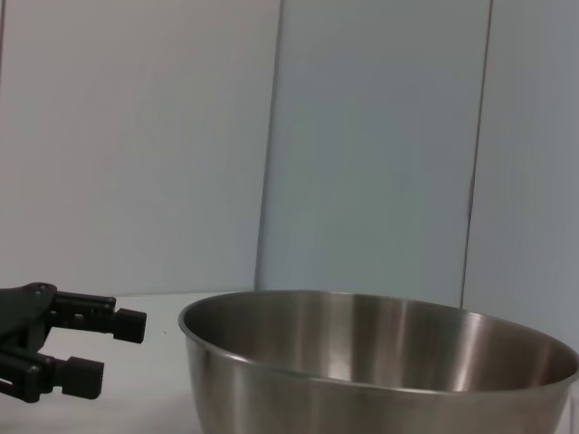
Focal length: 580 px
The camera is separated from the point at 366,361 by 42.4 centimeters.
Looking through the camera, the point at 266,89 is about 92.5 centimeters away.
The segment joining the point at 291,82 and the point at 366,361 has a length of 58.6 centimeters.
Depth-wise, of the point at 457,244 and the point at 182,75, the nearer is the point at 457,244.
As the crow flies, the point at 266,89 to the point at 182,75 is 14.4 centimeters.
